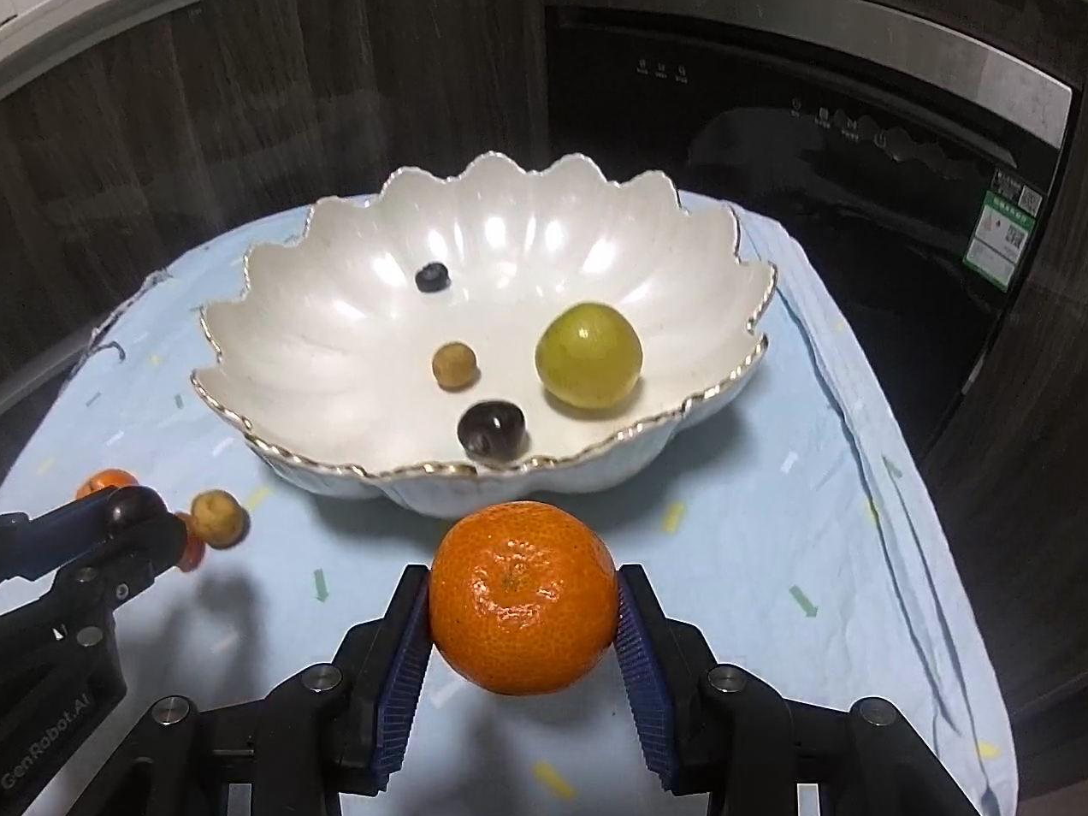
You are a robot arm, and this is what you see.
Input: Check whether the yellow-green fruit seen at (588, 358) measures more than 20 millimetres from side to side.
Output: yes
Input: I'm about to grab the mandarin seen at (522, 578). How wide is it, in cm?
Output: My estimate is 4 centimetres.
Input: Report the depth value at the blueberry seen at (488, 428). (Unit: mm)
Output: Around 220 millimetres.
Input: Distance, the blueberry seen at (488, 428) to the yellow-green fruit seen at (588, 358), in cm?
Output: My estimate is 5 centimetres.
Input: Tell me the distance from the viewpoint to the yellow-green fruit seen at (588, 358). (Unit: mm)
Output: I'd estimate 221 millimetres.
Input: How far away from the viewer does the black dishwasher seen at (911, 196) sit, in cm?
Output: Depth: 30 centimetres.
